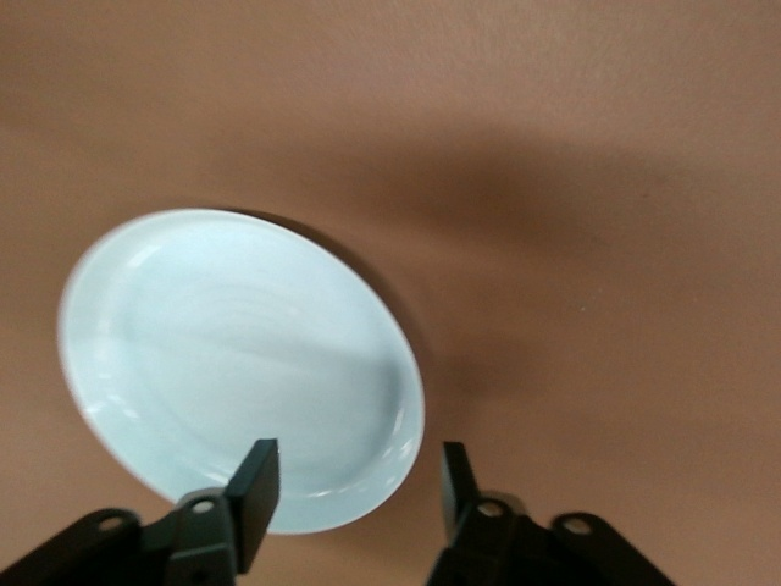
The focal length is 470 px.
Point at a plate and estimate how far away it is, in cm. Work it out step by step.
Position in the image: (215, 332)
Endpoints: (60, 310), (422, 425)
Span in the image = √((422 - 60)² + (425 - 310)²) = 380 px
Physical span ≈ 19.0 cm
Depth = focal length × physical span / span in the image = 470 × 19.0 / 380 = 23.5 cm
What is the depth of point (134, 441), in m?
0.267
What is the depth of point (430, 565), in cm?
28.0
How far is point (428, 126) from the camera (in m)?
0.182
